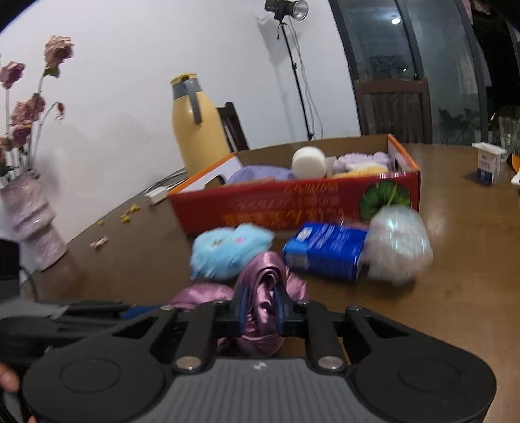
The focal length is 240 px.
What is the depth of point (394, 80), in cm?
87.0
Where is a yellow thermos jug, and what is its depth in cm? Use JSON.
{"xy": [195, 119], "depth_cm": 55.7}
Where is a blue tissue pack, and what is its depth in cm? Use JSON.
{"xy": [322, 249], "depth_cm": 20.9}
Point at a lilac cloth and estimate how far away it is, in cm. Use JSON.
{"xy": [266, 270], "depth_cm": 13.8}
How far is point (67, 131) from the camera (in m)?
0.506
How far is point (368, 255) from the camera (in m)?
0.181
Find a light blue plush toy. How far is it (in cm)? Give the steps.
Position in the image: (223, 252)
Endpoints: (190, 259), (270, 245)
Apparent span = √((270 − 190)² + (259 − 245)²) = 81 px
True span ≈ 8.4 cm
Distance = focal length × true span ÷ apparent span = 240 × 8.4 ÷ 81 = 24.9 cm
